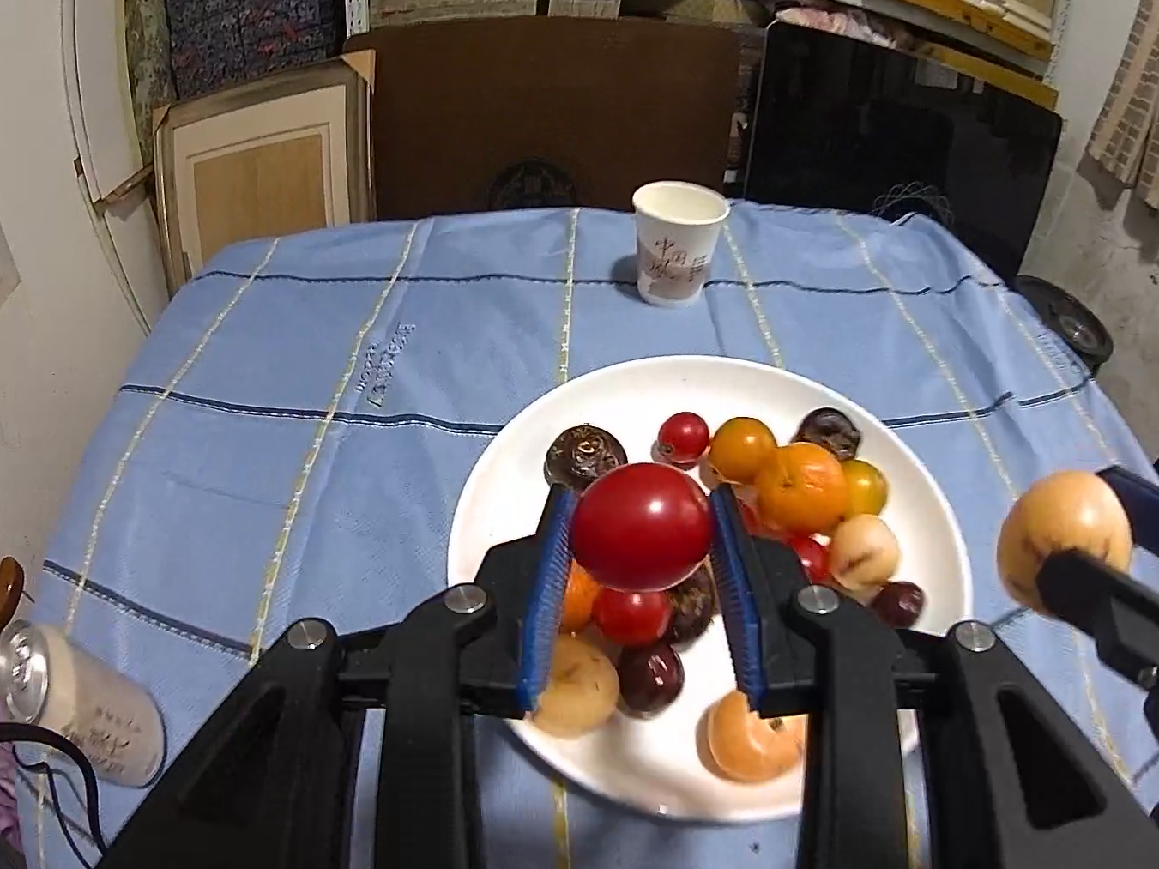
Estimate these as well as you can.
Determine the length of the paper cup. -> It's about 10.0 centimeters long.
Looking at this photo, what's the depth of the paper cup? -> Maybe 38.5 centimeters.
Work out whether the red tomato or the blue checked tablecloth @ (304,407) is the more distant one. -> It's the blue checked tablecloth.
Ignore everything else; how wide is the paper cup? -> That'd be about 6.2 centimeters.
will need to grip the red tomato, how wide is it -> 3.0 centimeters or so.
What is the distance between the camera and the white plate? -> The depth is 26.6 centimeters.
